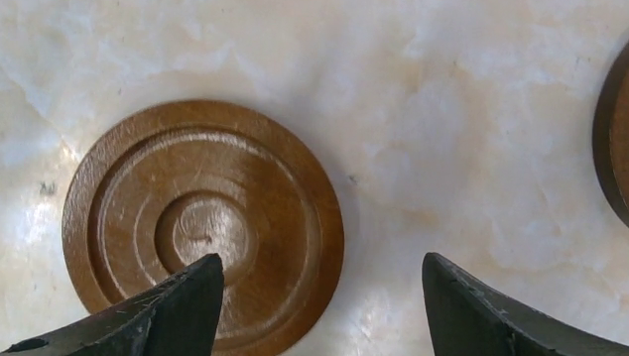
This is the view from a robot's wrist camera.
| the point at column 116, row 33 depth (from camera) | 172 mm |
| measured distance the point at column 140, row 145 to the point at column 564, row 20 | 171 mm |
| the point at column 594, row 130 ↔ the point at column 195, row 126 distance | 157 mm |
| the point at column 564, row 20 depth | 166 mm |
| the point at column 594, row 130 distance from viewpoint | 168 mm |
